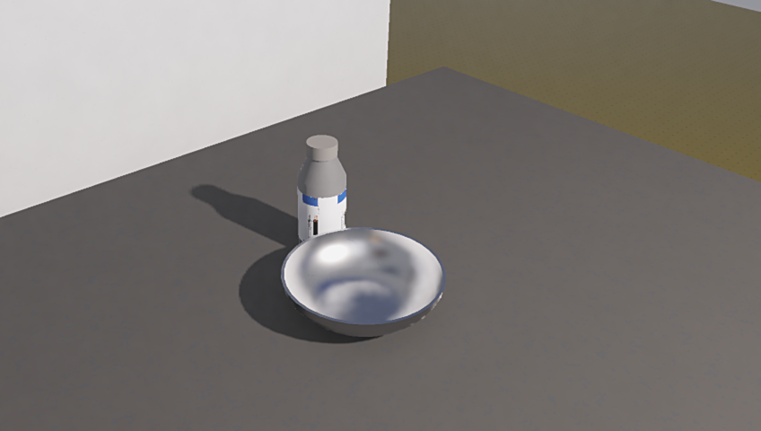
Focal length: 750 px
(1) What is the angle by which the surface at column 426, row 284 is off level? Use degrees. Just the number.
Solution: 46
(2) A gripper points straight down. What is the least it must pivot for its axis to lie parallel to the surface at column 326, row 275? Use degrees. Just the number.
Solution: 59
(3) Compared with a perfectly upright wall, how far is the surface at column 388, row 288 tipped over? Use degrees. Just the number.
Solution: 89
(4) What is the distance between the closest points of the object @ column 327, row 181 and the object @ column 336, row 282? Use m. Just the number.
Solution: 0.009
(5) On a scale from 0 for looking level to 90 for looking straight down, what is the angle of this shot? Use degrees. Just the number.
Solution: 31
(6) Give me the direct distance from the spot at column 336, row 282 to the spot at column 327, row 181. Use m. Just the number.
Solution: 0.097
